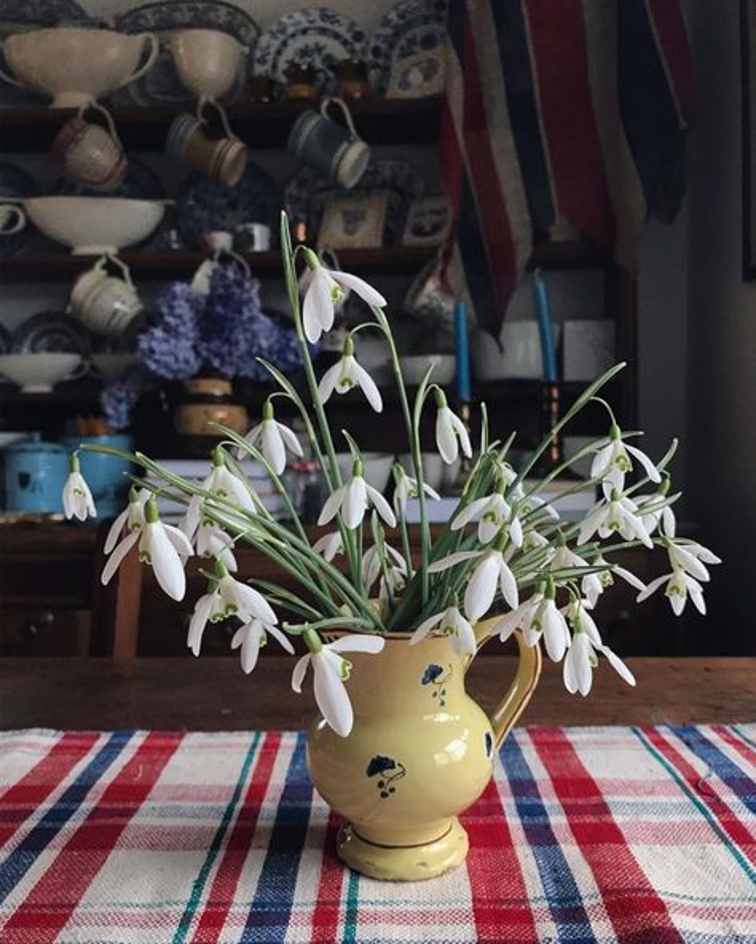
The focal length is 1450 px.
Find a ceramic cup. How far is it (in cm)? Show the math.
Location: (330, 144)
Endpoints: (300, 115), (361, 174)
Apparent size = √((361 − 300)² + (174 − 115)²) = 85 px
True size ≈ 9.9 cm
Distance = focal length × true size / apparent size = 1450 × 9.9 / 85 = 168.9 cm
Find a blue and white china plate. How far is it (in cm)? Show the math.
Location: (372, 182)
Endpoints: (284, 200), (423, 188)
Apparent size = √((423 − 284)² + (200 − 188)²) = 140 px
True size ≈ 17.1 cm
Distance = focal length × true size / apparent size = 1450 × 17.1 / 140 = 177.1 cm
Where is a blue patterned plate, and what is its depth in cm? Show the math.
Location: (310, 43)
Endpoints: (255, 53), (364, 35)
Apparent size = √((364 − 255)² + (53 − 35)²) = 110 px
True size ≈ 13.5 cm
Distance = focal length × true size / apparent size = 1450 × 13.5 / 110 = 178.0 cm
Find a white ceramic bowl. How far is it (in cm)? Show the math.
Location: (94, 220)
Endpoints: (31, 219), (158, 224)
Apparent size = √((158 − 31)² + (224 − 219)²) = 127 px
True size ≈ 15.3 cm
Distance = focal length × true size / apparent size = 1450 × 15.3 / 127 = 174.7 cm
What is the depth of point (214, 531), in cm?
89.8
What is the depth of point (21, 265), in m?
1.751
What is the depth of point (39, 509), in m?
1.702
